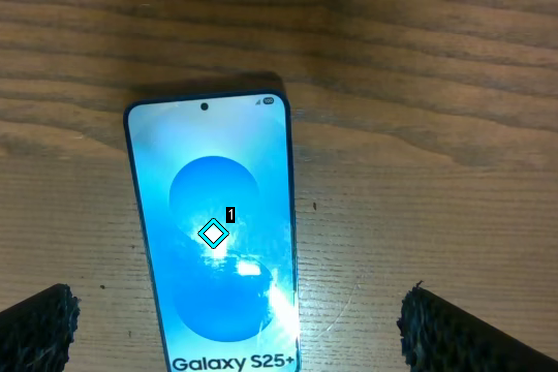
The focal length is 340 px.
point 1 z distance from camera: 16.7 centimetres
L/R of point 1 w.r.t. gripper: left
